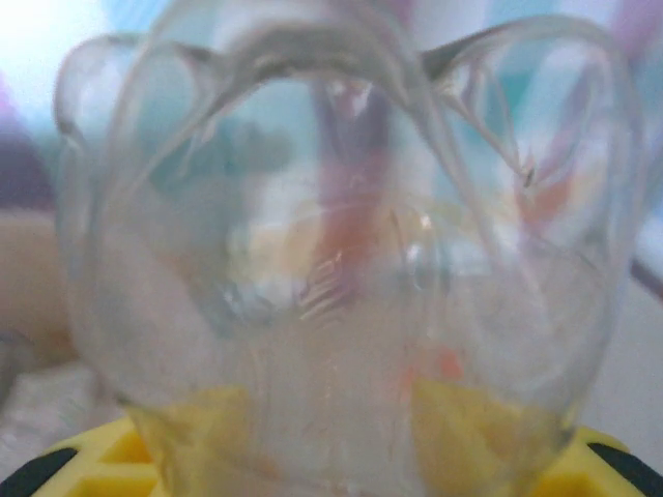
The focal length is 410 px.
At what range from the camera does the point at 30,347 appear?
348 millimetres

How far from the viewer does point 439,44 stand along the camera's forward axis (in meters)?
0.411

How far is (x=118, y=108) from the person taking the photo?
12.85 inches

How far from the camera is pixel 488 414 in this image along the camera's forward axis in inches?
2.88

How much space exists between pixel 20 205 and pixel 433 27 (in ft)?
1.419

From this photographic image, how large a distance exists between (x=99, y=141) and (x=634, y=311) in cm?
78.6

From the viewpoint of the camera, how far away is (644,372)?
1.878ft

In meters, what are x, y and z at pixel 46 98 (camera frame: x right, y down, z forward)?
(-0.228, -0.123, 0.329)

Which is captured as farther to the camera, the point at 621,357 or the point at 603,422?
the point at 621,357

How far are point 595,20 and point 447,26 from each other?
7.70 inches

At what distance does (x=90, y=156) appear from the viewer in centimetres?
33.9

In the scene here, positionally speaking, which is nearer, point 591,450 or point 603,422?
point 591,450

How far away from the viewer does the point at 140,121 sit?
0.326 m

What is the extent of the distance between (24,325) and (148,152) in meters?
0.183

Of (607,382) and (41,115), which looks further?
(607,382)

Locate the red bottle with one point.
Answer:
(332, 291)

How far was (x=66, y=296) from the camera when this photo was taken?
1.114ft

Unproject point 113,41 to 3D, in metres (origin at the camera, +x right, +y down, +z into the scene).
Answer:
(-0.167, -0.164, 0.317)
